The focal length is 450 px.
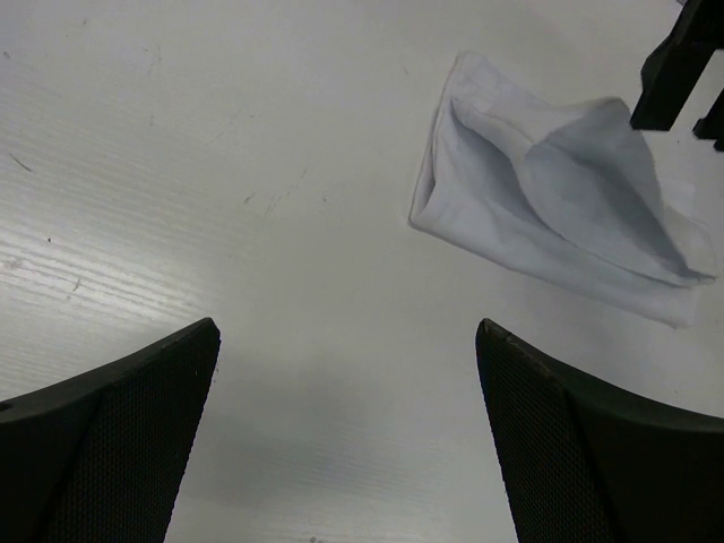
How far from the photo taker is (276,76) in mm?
289

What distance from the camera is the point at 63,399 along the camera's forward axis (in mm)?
79

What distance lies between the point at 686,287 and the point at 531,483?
464 millimetres

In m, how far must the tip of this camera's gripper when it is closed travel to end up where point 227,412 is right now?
0.137

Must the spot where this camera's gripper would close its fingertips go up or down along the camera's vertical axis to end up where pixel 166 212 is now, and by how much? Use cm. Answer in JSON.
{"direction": "up", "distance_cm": 5.3}

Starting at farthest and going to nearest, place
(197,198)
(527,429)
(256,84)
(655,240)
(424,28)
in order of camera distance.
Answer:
(655,240) > (424,28) > (256,84) > (197,198) > (527,429)

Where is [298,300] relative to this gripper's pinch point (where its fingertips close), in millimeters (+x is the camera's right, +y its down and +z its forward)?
(-34, -1, 127)

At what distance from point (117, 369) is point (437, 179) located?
0.902 feet

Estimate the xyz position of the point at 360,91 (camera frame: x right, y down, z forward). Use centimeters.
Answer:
(-0.1, -13.1, 31.4)

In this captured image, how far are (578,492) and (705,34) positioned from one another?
0.256 m

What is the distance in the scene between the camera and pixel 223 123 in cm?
27.0

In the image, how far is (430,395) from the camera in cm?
30.8

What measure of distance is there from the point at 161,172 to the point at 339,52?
0.151 metres

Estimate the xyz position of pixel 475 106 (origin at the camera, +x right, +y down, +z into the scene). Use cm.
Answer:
(9.2, -13.6, 35.7)

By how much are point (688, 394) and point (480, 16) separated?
0.408 m

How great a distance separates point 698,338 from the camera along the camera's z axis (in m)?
0.452

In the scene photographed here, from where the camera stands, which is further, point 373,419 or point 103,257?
point 373,419

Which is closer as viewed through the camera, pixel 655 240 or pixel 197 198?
pixel 197 198

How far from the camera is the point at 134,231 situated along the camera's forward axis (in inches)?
9.52

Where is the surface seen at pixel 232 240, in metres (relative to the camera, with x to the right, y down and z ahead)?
(-0.077, -0.021, 0.264)

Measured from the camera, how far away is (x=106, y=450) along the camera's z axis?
8.4cm

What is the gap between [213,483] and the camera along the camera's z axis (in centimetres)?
24.2

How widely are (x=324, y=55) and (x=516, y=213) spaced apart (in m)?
0.192

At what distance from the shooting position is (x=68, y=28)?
0.240 metres

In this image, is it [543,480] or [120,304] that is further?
[120,304]

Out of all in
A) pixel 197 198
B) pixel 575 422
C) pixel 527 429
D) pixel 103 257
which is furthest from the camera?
pixel 197 198

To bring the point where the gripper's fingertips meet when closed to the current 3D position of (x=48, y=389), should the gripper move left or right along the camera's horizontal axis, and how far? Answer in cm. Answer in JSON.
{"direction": "left", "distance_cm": 5.6}
